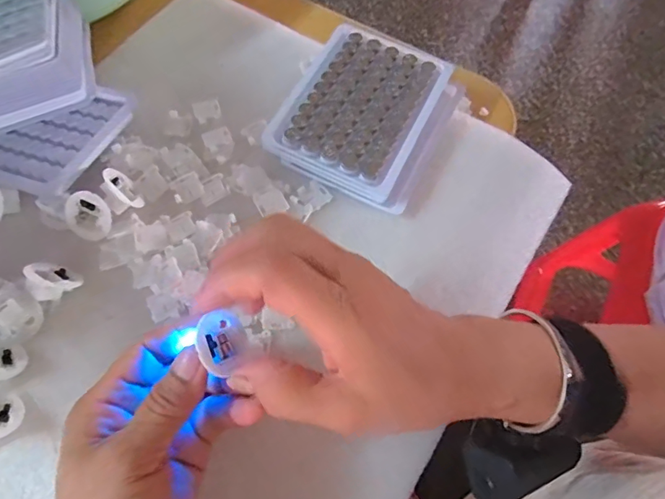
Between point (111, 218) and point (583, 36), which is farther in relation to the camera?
point (583, 36)

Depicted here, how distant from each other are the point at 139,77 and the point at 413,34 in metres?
1.270

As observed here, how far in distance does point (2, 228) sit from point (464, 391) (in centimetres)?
31.2

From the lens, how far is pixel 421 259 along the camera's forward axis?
330 millimetres

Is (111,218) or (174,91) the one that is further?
(174,91)

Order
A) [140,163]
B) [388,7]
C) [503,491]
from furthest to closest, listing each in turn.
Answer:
[388,7] → [140,163] → [503,491]

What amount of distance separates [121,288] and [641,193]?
131.9 cm

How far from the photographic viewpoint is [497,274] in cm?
33.5

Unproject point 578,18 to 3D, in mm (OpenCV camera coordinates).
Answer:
(804, -754, 1553)

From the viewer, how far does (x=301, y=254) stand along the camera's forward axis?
194mm

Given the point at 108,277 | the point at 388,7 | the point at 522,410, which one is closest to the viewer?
the point at 522,410

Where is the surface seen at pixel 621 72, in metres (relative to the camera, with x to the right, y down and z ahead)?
(0.865, -0.531, 1.424)

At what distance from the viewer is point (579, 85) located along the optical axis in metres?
1.386

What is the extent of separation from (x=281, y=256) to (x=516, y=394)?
0.434 ft

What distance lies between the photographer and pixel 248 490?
26.7cm

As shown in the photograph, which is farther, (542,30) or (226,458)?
(542,30)

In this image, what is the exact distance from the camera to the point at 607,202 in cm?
122.3

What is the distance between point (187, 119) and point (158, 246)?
0.369ft

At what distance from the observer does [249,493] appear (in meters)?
0.267

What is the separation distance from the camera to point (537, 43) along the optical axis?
58.43 inches

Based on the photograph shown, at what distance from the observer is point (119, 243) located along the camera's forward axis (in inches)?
12.47

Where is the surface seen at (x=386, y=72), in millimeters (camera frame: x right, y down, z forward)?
(41, -134, 361)

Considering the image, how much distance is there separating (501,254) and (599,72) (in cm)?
137.7
